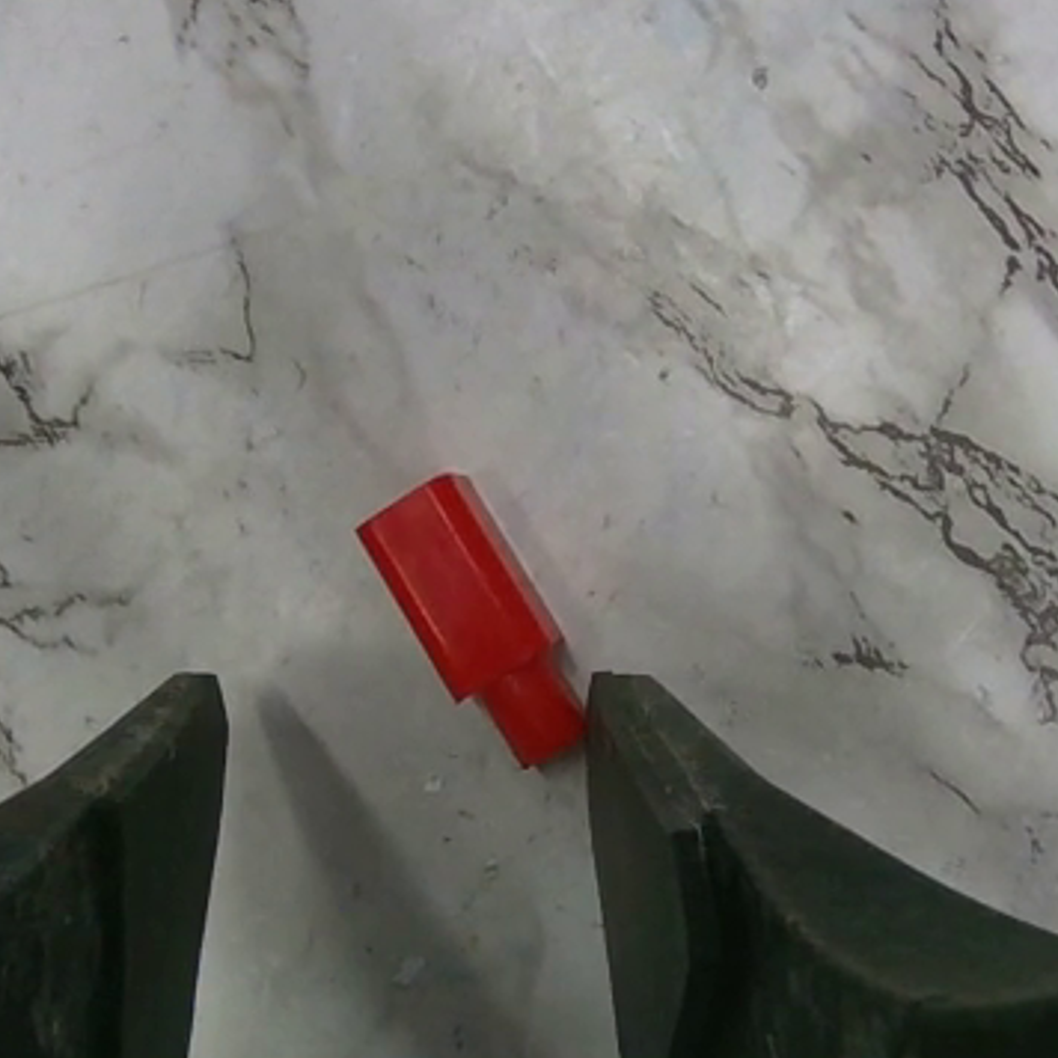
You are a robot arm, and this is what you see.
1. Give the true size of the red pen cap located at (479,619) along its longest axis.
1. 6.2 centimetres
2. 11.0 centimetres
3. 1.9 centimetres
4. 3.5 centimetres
4
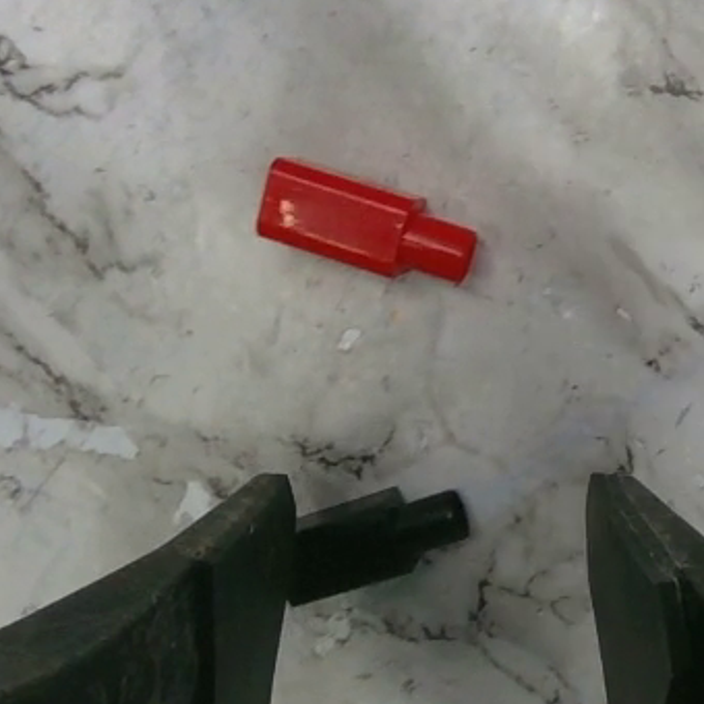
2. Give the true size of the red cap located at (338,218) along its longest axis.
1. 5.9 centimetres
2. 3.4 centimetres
2
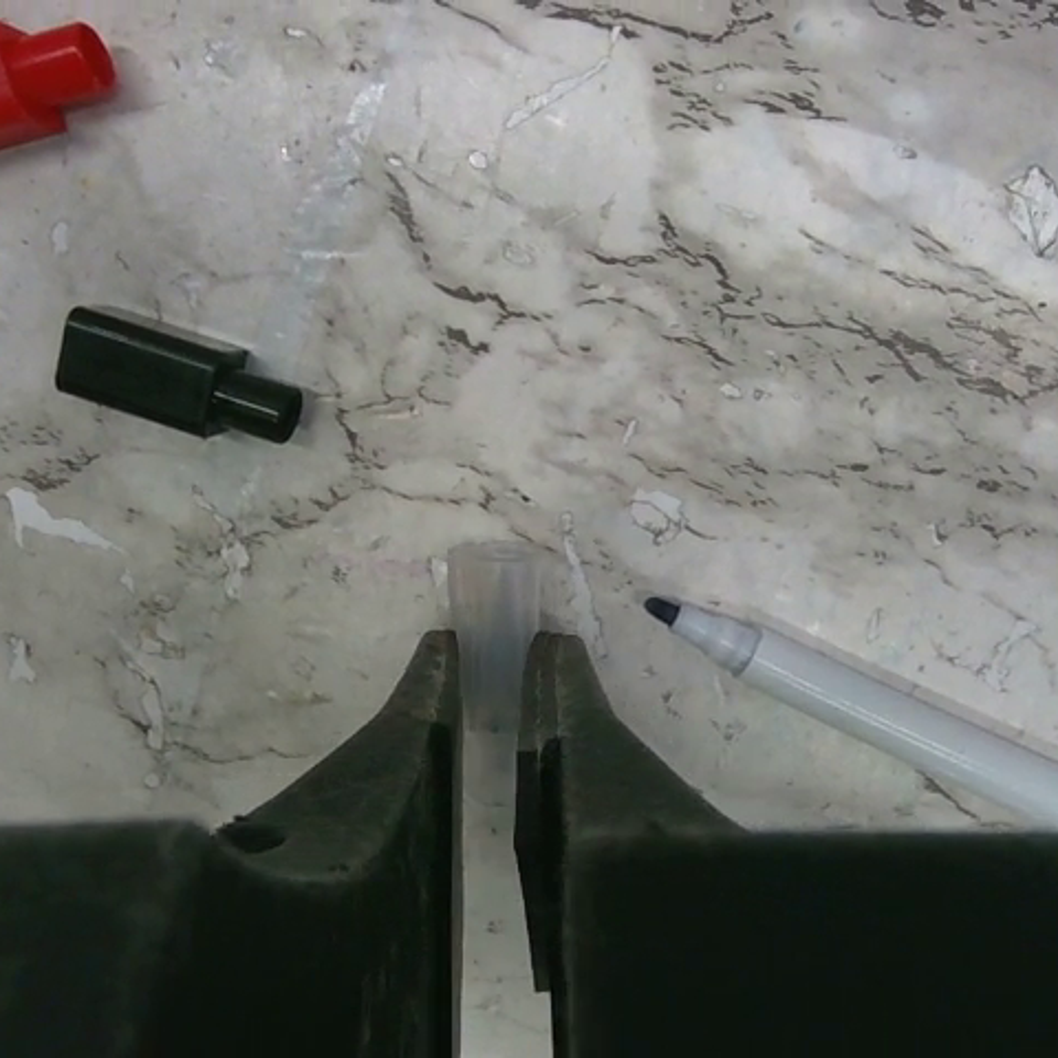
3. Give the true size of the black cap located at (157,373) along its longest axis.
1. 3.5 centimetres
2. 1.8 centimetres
1
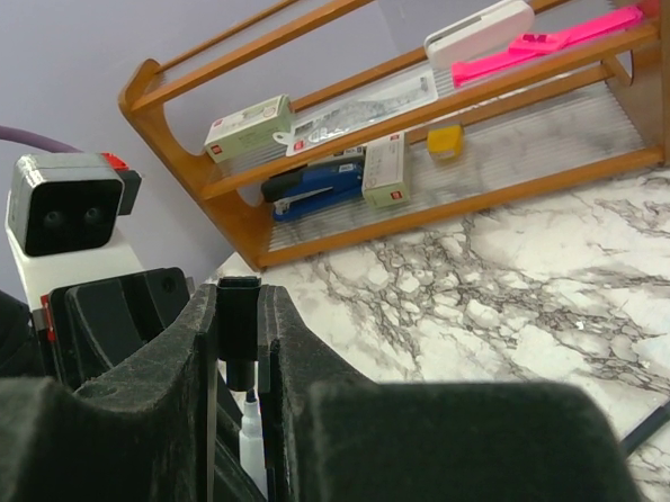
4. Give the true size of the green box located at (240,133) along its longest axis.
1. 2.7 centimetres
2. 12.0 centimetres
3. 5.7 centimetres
2
